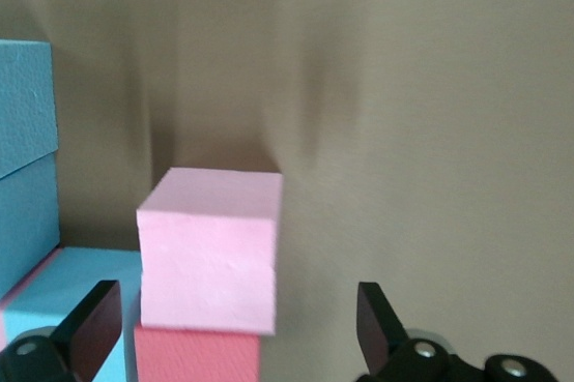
From one end to the other, the pink block at (206, 222) is roughly 8.1 cm.
The width of the pink block at (206, 222) is 5.7 cm.
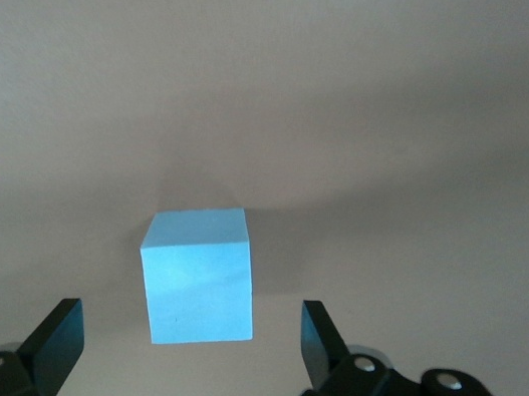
The width of the light blue block at (196, 252) is 5.7 cm.
